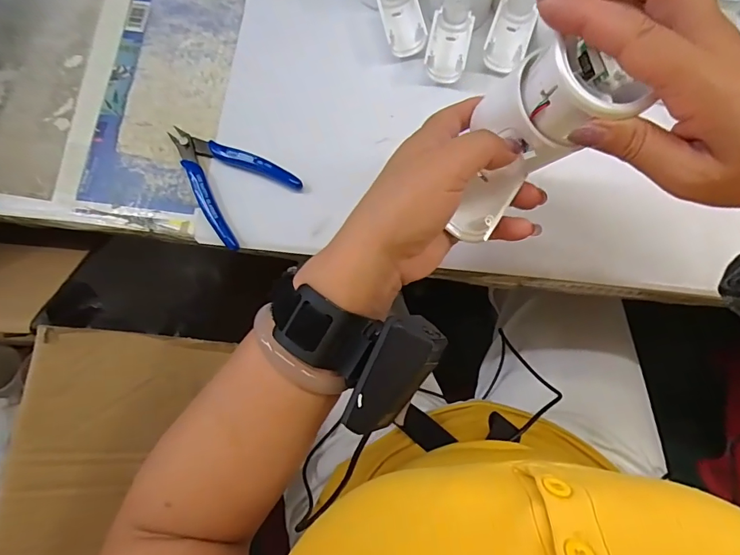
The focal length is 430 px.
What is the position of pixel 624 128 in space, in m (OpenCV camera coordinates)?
(0.118, -0.069, 0.199)

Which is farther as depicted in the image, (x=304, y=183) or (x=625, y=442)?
(x=625, y=442)

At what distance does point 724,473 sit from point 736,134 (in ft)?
3.492

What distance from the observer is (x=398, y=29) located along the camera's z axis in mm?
389

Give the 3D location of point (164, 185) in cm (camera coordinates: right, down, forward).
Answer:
(-17.6, -7.9, 37.6)

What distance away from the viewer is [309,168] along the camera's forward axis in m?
0.371

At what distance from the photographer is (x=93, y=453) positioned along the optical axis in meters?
0.344

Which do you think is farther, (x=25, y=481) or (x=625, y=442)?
(x=625, y=442)

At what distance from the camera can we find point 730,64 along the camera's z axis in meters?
0.173

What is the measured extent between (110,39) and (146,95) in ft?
0.226

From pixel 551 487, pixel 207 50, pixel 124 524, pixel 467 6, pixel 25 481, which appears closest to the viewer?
pixel 551 487

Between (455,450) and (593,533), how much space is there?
140mm

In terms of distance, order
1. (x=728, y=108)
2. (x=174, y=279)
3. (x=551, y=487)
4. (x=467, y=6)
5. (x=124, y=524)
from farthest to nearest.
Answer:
(x=174, y=279)
(x=467, y=6)
(x=124, y=524)
(x=551, y=487)
(x=728, y=108)

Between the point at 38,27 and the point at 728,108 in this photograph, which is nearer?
the point at 728,108

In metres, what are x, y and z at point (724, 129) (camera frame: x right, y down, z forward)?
(0.147, -0.061, 0.178)

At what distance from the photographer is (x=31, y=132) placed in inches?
15.30

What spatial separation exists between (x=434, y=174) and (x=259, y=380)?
14.4 cm

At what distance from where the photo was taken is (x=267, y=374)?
240 mm

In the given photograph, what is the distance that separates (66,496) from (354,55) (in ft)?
1.406

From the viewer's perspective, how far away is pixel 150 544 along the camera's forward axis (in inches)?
9.55

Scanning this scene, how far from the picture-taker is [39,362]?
335 mm

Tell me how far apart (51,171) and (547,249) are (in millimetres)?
431

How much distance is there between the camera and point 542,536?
184 millimetres
